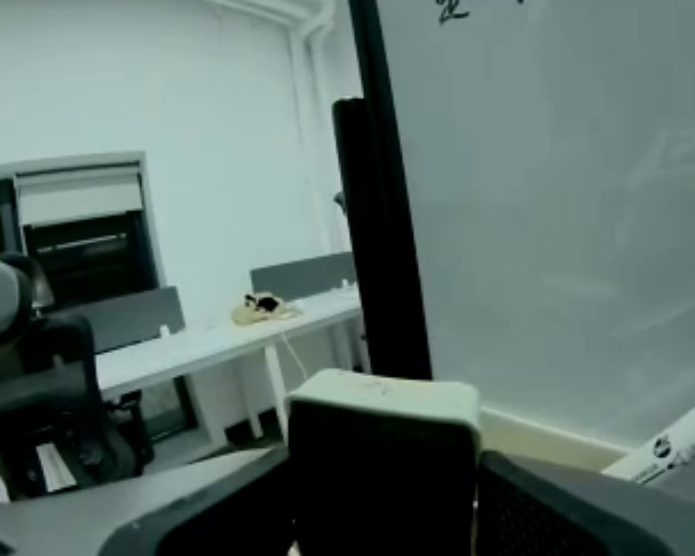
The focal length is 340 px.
(1) How far does the eraser at (385,429) lie from the point of view of this shot?
Solution: 8.2 centimeters
(2) Are the camera and the surface at (302,17) separated by more than 400 centimeters?
Solution: No
(3) When you look at this picture and think about how far things are from the camera, which would you say is nearer, the surface at (229,140) or the surface at (632,113)?
Solution: The surface at (632,113)
